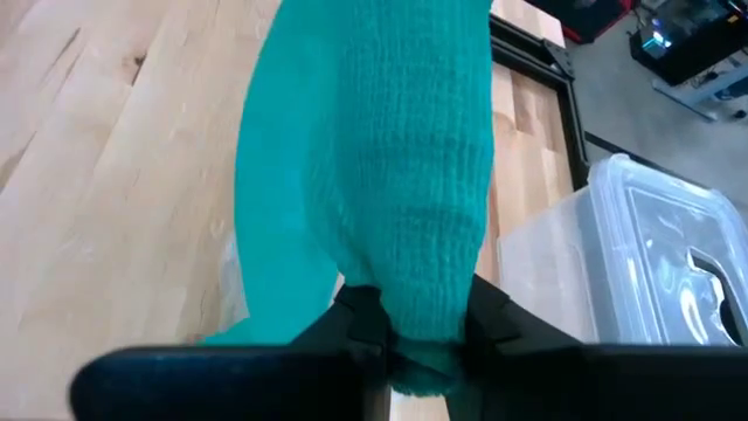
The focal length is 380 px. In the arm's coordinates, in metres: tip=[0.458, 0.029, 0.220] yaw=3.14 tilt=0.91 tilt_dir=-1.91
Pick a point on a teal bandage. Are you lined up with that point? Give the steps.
Teal bandage: at (374, 176)
Going straight down, the gripper lands at: (410, 271)
Gap right in the image ~ -0.024 m
Gap up in the image ~ 0.008 m
Image right, in the arm's axes = (cos(yaw), sin(yaw)) = (cos(3.14), sin(3.14)) = (-1.000, 0.002)
Image up, in the arm's axes = (-sin(yaw), cos(yaw)) = (-0.002, -1.000)
Move = gap right * image right + gap up * image up = -0.024 * (-1.000, 0.002) + 0.008 * (-0.002, -1.000) = (0.024, -0.008) m
Goal = tip + move = (0.458, 0.029) + (0.024, -0.008) = (0.482, 0.021) m
Distance to move = sqrt(0.024**2 + (-0.008)**2) = 0.025 m
Lined up (within 0.02 m)? 0.025 >= 0.02, so no
